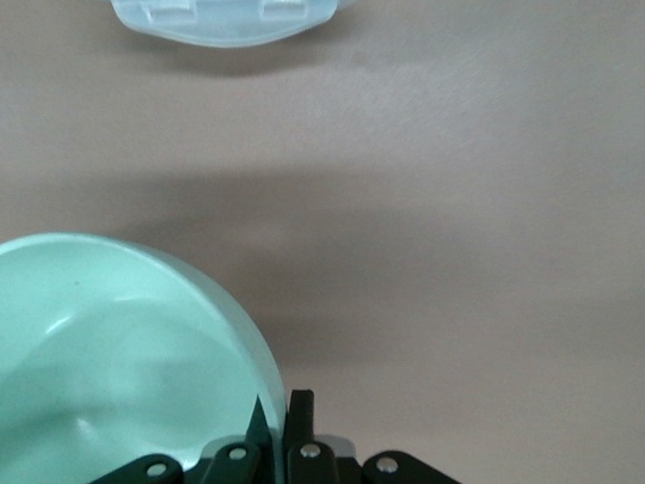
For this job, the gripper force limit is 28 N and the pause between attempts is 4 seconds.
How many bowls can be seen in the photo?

One bowl.

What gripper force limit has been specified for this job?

The specified gripper force limit is 28 N.

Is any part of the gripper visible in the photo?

Yes, it is.

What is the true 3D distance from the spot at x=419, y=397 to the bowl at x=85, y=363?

17.6 centimeters

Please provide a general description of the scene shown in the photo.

A black gripper at the bottom of the view is positioned at the rim of a pale mint-green bowl on the left. A translucent, pale blue plastic object is partly visible at the top edge. The remainder of the view is a plain greyish-beige surface with soft shadows.

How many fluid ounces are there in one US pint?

16 US fluid ounces.

